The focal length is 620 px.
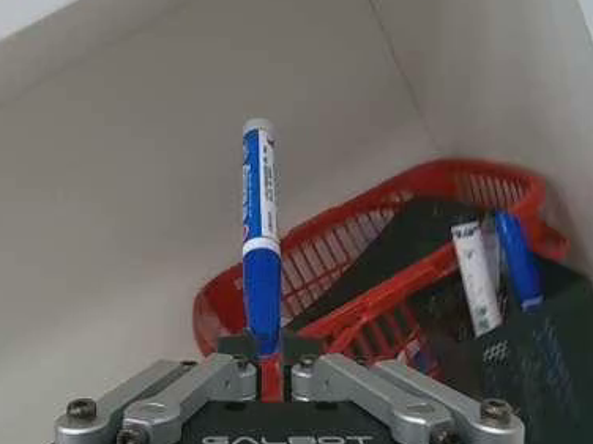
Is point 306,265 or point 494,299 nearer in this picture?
point 494,299

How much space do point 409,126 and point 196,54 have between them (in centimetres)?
19.4

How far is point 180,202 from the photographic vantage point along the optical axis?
0.513 m

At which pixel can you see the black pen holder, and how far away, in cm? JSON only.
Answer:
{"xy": [535, 367], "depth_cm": 31.0}

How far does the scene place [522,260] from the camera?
33.8 centimetres

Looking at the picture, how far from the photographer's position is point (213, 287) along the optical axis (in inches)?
20.00

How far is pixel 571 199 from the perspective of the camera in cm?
39.7

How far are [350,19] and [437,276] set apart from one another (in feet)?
0.826

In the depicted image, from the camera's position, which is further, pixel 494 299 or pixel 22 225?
pixel 22 225

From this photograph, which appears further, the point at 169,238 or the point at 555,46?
the point at 169,238

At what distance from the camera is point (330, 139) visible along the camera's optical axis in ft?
1.748

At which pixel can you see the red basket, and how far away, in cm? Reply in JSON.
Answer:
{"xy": [385, 236], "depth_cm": 52.0}

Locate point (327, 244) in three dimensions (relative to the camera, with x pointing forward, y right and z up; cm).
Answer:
(53.5, 2.5, -1.9)

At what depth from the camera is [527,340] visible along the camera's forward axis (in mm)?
306

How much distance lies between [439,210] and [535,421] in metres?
0.209

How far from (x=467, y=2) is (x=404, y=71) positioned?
142mm

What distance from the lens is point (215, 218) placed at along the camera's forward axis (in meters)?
0.524

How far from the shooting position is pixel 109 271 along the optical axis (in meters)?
0.511

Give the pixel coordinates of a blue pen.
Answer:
(259, 236)

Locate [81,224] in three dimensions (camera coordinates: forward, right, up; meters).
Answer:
(0.497, -0.179, -0.002)
